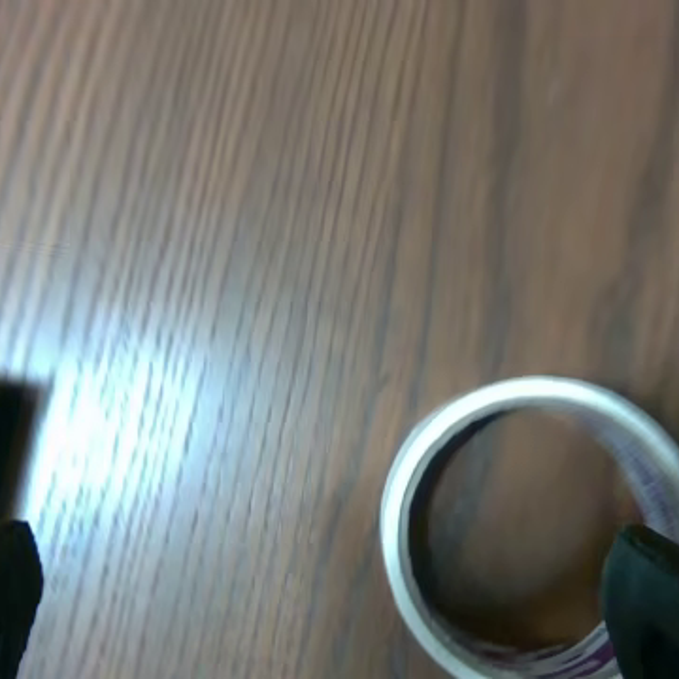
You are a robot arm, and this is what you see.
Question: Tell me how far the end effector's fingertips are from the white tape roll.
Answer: about 0.133 m

